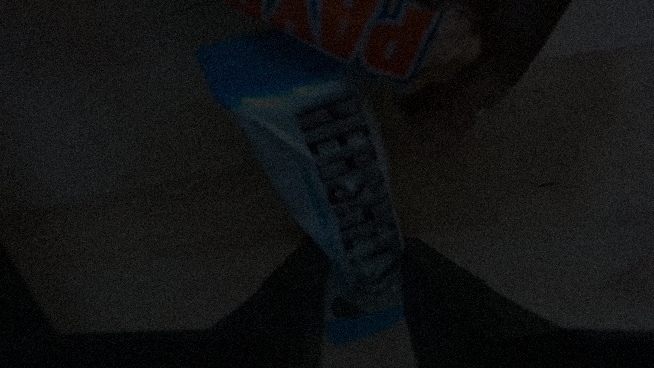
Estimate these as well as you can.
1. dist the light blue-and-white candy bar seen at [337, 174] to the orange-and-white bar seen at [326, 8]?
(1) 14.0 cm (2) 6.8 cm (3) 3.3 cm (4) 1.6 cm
3
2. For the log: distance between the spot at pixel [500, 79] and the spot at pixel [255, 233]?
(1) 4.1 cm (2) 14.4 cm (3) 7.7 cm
3
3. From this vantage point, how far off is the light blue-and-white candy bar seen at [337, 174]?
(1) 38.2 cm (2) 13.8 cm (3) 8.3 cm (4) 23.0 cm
3
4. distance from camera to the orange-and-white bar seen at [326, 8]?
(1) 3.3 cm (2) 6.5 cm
2
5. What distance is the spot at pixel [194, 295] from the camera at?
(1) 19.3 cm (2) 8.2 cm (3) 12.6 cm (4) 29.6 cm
3
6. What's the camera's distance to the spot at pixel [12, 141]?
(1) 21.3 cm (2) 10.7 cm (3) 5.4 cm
2
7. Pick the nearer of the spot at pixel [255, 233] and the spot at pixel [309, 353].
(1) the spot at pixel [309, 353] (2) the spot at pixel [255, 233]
1
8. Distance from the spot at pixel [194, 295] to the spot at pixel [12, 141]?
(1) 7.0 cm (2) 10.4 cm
1
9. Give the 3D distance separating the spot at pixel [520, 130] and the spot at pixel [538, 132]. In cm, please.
0.5 cm.
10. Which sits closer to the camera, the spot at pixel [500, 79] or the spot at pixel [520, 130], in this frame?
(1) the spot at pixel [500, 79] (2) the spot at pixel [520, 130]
1
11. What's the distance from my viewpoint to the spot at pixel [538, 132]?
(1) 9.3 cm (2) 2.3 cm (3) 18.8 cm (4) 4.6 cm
1
